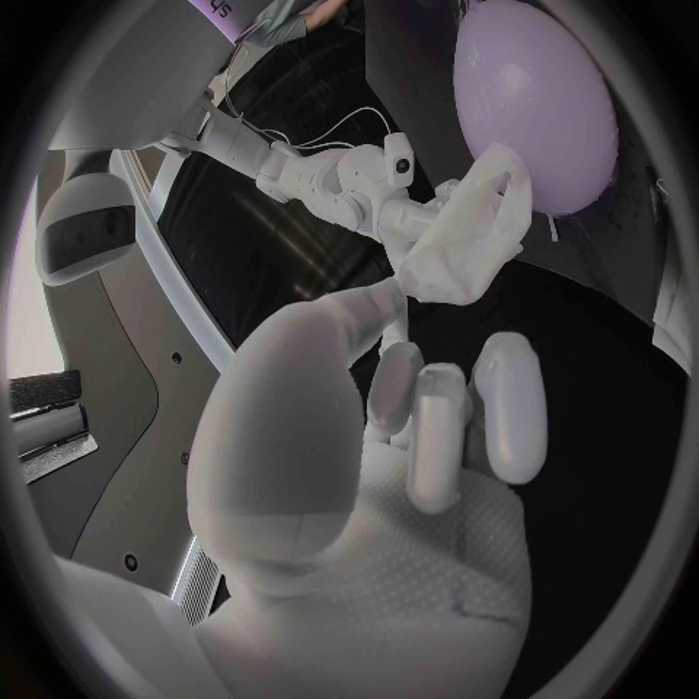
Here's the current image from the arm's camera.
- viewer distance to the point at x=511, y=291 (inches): 24.8
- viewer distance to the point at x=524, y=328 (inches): 22.0
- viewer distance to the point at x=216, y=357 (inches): 51.9
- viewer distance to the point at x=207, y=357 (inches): 49.6
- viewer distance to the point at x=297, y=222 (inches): 44.6
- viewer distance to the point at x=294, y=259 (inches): 48.5
